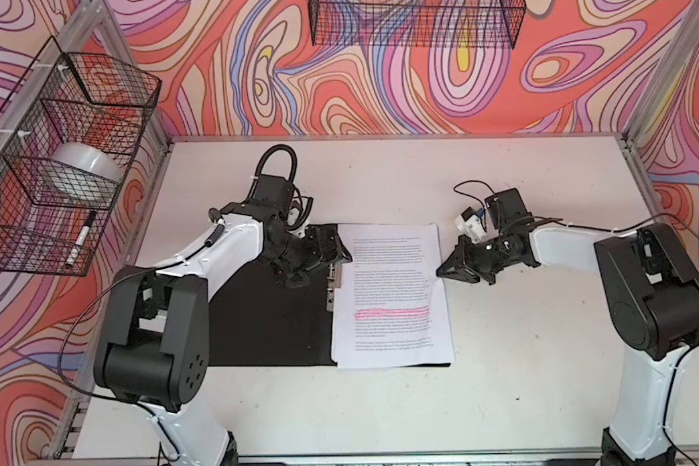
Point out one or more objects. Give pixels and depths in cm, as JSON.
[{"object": "white tape roll", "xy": [79, 171], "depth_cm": 70.8}]
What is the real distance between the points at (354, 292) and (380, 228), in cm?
16.1
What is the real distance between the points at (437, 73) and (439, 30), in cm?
11.0
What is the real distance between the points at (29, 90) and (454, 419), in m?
0.865
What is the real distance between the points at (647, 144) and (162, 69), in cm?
118.1
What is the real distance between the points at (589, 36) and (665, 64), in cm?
20.0
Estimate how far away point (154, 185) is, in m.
1.197
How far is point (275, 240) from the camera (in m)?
0.727
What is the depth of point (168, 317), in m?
0.480
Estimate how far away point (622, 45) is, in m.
1.093
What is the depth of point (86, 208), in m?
0.756
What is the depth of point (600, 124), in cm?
127.6
